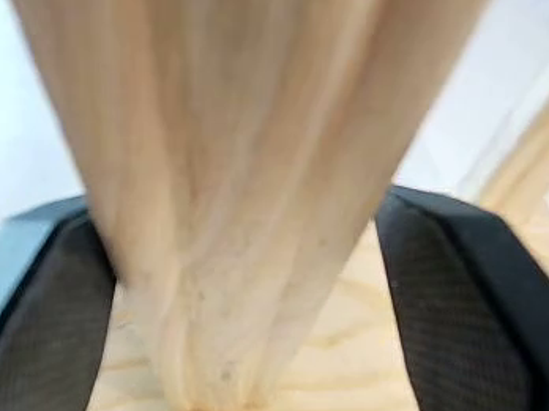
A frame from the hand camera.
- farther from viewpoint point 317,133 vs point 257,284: point 257,284
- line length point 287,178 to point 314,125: 0.4 in
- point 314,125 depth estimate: 2.5 in
